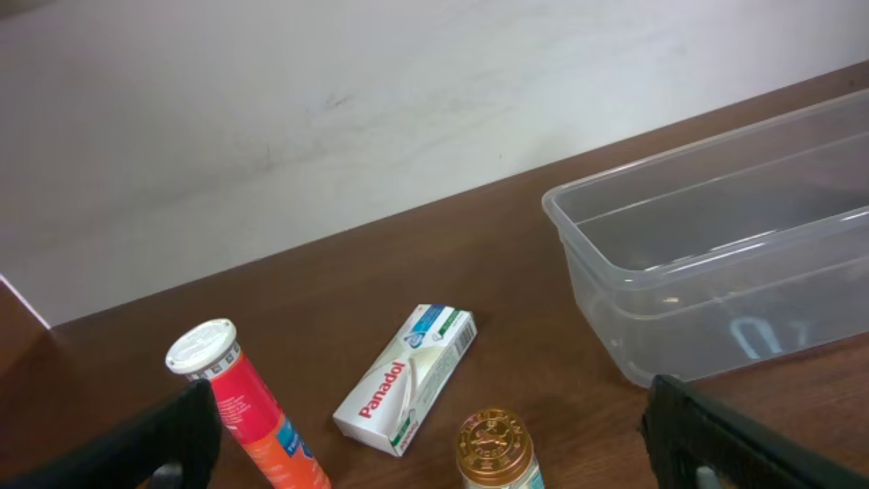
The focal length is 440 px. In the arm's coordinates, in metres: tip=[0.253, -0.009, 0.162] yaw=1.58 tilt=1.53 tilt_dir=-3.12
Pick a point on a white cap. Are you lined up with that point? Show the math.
White cap: at (201, 345)
Going straight down, the gripper lands: below the image
Gap right in the image: about -0.120 m
Gap up in the image: about 0.087 m
Image right, in the arm's axes = (cos(yaw), sin(yaw)) = (cos(1.58), sin(1.58)) = (-0.009, 1.000)
Image up, in the arm's axes = (-sin(yaw), cos(yaw)) = (-1.000, -0.009)
Move = gap right * image right + gap up * image up = -0.120 * (-0.009, 1.000) + 0.087 * (-1.000, -0.009) = (-0.086, -0.121) m
New position = tip + move = (0.253, -0.009) + (-0.086, -0.121) = (0.167, -0.130) m
Length of the move = sqrt((-0.086)^2 + (-0.121)^2) = 0.148 m
Lined up (within 0.02 m)? 0.148 >= 0.02, so no
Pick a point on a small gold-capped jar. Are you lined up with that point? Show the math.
Small gold-capped jar: at (494, 448)
Going straight down, the gripper lands: below the image
Gap right in the image: about -0.002 m
Gap up in the image: about 0.070 m
Image right, in the arm's axes = (cos(yaw), sin(yaw)) = (cos(1.58), sin(1.58)) = (-0.009, 1.000)
Image up, in the arm's axes = (-sin(yaw), cos(yaw)) = (-1.000, -0.009)
Move = gap right * image right + gap up * image up = -0.002 * (-0.009, 1.000) + 0.070 * (-1.000, -0.009) = (-0.070, -0.003) m
New position = tip + move = (0.253, -0.009) + (-0.070, -0.003) = (0.183, -0.012) m
Length of the move = sqrt((-0.070)^2 + (-0.003)^2) = 0.070 m
Lined up (within 0.02 m)? 0.070 >= 0.02, so no
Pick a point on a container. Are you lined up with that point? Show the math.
Container: at (706, 272)
Going straight down, the gripper lands: below the image
Gap right in the image: about 0.121 m
Gap up in the image: about 0.121 m
Image right, in the arm's axes = (cos(yaw), sin(yaw)) = (cos(1.58), sin(1.58)) = (-0.009, 1.000)
Image up, in the arm's axes = (-sin(yaw), cos(yaw)) = (-1.000, -0.009)
Move = gap right * image right + gap up * image up = 0.121 * (-0.009, 1.000) + 0.121 * (-1.000, -0.009) = (-0.122, 0.120) m
New position = tip + move = (0.253, -0.009) + (-0.122, 0.120) = (0.131, 0.111) m
Length of the move = sqrt((-0.122)^2 + 0.120^2) = 0.171 m
Lined up (within 0.02 m)? 0.171 >= 0.02, so no
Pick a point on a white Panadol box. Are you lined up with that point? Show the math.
White Panadol box: at (405, 378)
Going straight down, the gripper lands: below the image
Gap right in the image: about -0.062 m
Gap up in the image: about 0.156 m
Image right, in the arm's axes = (cos(yaw), sin(yaw)) = (cos(1.58), sin(1.58)) = (-0.009, 1.000)
Image up, in the arm's axes = (-sin(yaw), cos(yaw)) = (-1.000, -0.009)
Move = gap right * image right + gap up * image up = -0.062 * (-0.009, 1.000) + 0.156 * (-1.000, -0.009) = (-0.155, -0.063) m
New position = tip + move = (0.253, -0.009) + (-0.155, -0.063) = (0.098, -0.072) m
Length of the move = sqrt((-0.155)^2 + (-0.063)^2) = 0.167 m
Lined up (within 0.02 m)? 0.167 >= 0.02, so no
